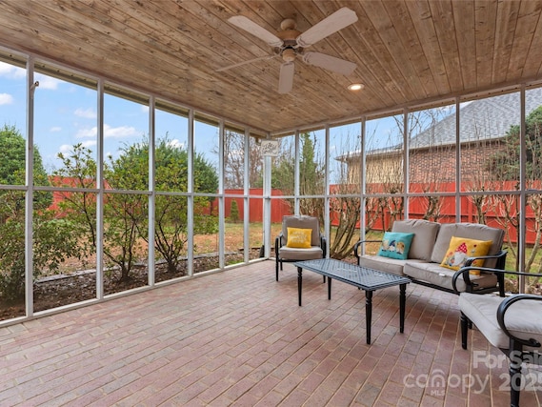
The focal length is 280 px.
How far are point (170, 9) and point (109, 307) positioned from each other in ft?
10.8

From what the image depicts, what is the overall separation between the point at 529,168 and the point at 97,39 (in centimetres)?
535

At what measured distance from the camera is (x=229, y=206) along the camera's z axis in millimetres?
5472

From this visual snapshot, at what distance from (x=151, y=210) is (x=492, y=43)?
14.9 feet

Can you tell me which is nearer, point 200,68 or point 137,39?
point 137,39

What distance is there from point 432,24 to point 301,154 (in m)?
3.65

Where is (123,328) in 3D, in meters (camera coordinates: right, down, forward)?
(-1.49, 1.26, 2.85)

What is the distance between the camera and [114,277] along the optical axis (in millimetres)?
3913

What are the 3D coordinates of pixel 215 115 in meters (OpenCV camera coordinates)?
(-0.99, -1.57, 5.08)

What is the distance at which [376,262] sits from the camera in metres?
3.85

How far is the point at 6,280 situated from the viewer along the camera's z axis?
119 inches

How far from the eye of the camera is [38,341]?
2.57 meters

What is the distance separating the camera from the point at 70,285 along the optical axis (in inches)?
139

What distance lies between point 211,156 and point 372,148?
2.91m

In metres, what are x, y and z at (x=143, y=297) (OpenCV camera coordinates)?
(-1.71, 1.26, 3.78)

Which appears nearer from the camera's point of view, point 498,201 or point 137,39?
point 137,39

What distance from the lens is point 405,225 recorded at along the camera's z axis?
4.26m

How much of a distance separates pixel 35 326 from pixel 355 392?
10.3 feet

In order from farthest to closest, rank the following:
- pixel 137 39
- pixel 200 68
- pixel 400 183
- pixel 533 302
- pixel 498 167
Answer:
pixel 400 183 > pixel 498 167 > pixel 200 68 > pixel 137 39 > pixel 533 302

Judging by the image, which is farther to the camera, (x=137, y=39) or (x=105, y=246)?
(x=105, y=246)

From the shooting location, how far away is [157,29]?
2.62m

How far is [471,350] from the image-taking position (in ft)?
8.19

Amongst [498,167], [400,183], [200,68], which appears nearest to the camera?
[200,68]
